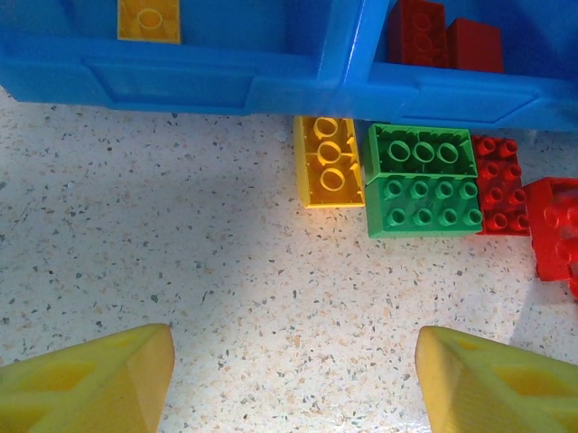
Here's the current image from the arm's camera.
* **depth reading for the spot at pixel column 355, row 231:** 20.8 centimeters.
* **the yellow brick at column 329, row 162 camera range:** 19.1 centimeters.
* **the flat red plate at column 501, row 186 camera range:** 21.3 centimeters.
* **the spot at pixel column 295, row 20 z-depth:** 20.6 centimeters.
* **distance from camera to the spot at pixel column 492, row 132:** 24.7 centimeters.
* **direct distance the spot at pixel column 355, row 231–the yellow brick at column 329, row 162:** 4.5 centimeters.
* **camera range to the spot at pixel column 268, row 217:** 20.0 centimeters.
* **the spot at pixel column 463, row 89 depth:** 18.2 centimeters.
